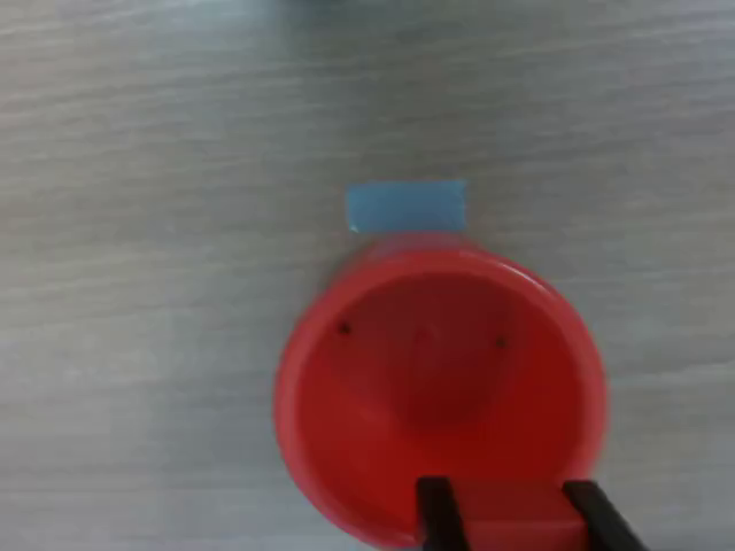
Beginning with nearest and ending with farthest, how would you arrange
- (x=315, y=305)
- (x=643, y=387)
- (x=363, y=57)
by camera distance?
(x=315, y=305) < (x=363, y=57) < (x=643, y=387)

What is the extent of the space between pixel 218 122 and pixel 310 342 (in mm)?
101

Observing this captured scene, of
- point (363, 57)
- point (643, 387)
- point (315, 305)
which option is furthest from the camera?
point (643, 387)

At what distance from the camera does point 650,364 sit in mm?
277

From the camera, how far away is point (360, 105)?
252 mm

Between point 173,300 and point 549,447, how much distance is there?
148mm

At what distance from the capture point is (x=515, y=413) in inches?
10.02

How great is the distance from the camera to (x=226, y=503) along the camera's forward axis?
0.964 feet

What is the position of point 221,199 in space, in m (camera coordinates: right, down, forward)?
(-0.054, -0.029, 0.261)

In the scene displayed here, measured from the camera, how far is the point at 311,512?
0.295 metres

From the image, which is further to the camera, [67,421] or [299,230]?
[67,421]

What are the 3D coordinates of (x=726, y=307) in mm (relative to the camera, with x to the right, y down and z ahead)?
(137, 11, 271)

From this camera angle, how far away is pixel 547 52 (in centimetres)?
24.8

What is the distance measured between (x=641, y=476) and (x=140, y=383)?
206mm

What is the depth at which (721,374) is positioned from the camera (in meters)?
0.278

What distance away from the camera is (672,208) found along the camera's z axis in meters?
0.261

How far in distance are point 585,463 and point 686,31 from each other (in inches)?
5.99

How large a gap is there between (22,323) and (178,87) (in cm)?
11.0

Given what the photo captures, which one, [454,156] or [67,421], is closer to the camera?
[454,156]

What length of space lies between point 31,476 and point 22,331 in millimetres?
63

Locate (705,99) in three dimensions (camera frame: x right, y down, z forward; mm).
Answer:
(120, -63, 251)

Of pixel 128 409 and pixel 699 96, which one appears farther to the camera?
pixel 128 409

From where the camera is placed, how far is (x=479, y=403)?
0.897ft
